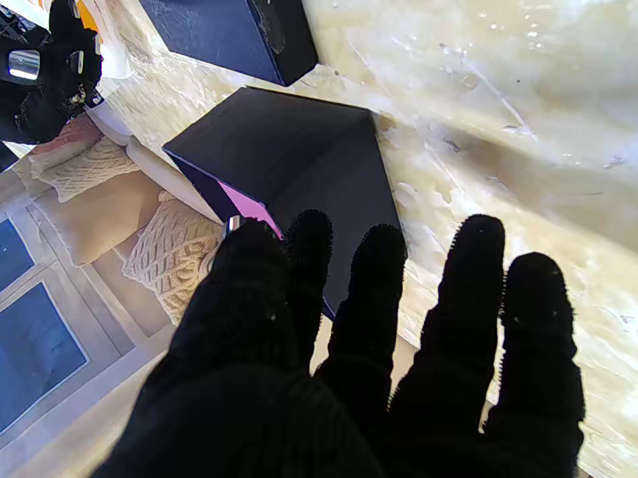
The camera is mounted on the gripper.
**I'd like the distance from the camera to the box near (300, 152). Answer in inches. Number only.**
7.3

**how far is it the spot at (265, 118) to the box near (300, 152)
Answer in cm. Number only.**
5.2

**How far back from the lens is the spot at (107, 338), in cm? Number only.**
54.8

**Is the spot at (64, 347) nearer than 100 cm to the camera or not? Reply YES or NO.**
YES

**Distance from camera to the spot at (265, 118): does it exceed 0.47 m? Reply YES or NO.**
NO

